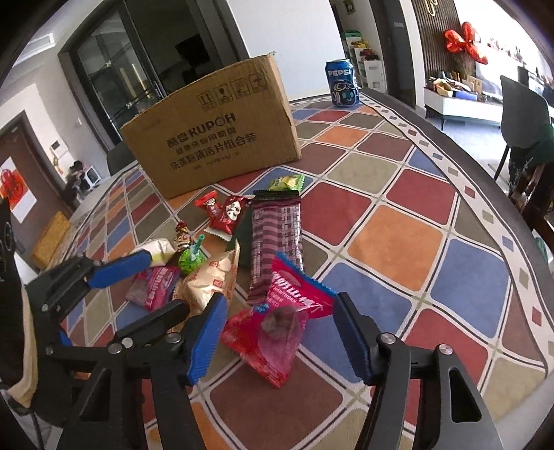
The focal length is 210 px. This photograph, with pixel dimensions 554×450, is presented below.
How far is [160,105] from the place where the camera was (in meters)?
0.193

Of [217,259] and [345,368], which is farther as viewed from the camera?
[217,259]

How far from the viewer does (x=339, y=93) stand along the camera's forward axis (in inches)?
14.19

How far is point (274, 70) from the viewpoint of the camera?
18.5 cm

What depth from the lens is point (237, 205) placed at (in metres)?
0.218

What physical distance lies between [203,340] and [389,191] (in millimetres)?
204

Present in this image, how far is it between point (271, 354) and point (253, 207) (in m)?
0.127

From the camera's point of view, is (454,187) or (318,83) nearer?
(454,187)

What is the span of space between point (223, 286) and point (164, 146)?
221mm

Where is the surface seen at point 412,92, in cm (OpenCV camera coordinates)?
(171.2, -189.0, 186.9)

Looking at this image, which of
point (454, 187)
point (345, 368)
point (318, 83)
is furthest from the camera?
point (318, 83)

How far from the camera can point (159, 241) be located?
196 mm

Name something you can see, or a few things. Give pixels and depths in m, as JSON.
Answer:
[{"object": "open cardboard box", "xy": [211, 128], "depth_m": 0.228}, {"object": "green round sweet", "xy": [186, 261], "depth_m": 0.180}, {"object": "long maroon packet", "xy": [275, 239], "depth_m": 0.168}, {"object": "red-pink packet", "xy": [277, 332], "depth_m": 0.117}, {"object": "tan biscuit packet", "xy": [211, 280], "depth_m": 0.140}, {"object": "Pepsi can", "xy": [341, 83], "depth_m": 0.340}]

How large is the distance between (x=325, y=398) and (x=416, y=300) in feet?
0.282

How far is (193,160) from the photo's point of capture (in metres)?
0.264

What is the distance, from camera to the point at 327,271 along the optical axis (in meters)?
0.159

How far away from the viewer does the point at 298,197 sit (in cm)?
19.8

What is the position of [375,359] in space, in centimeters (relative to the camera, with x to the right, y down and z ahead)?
(3.5, 4.4, 6.3)
